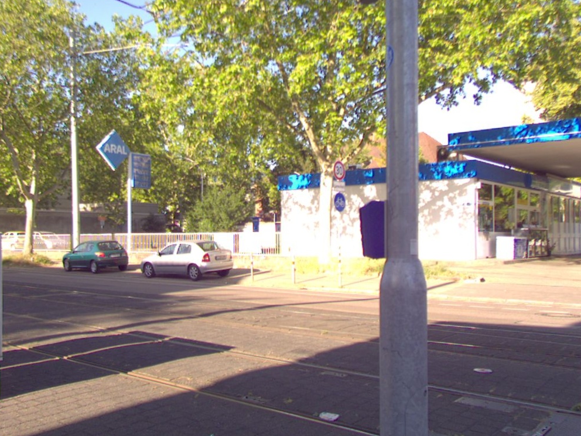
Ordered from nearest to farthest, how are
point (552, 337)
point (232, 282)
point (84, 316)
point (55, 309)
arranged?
point (552, 337) < point (84, 316) < point (55, 309) < point (232, 282)

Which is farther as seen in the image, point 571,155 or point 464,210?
point 571,155

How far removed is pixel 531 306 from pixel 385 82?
12.9m

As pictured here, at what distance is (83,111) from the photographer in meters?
36.6

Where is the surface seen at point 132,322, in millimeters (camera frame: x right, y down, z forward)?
(-2530, 1624, 9165)

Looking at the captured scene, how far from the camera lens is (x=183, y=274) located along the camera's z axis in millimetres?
21507

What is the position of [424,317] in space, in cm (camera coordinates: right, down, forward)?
(222, 162, 992)

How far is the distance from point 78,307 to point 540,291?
11.5 m

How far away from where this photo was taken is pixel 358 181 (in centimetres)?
2635

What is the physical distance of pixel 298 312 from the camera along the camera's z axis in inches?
416

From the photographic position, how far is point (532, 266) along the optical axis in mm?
22425

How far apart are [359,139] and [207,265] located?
689 cm

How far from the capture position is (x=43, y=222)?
157 feet

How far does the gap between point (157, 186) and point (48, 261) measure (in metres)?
30.7

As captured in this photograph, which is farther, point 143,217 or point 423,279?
point 143,217

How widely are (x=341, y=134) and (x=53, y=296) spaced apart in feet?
35.4

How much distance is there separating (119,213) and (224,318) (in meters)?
42.8

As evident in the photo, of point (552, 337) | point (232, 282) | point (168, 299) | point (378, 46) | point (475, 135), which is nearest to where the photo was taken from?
point (378, 46)

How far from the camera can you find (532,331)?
852 cm

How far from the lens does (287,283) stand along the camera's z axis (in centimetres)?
1917

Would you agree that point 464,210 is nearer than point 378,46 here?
No

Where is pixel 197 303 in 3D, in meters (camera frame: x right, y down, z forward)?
(-1.94, 1.73, 12.03)

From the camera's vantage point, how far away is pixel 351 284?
18.4 metres
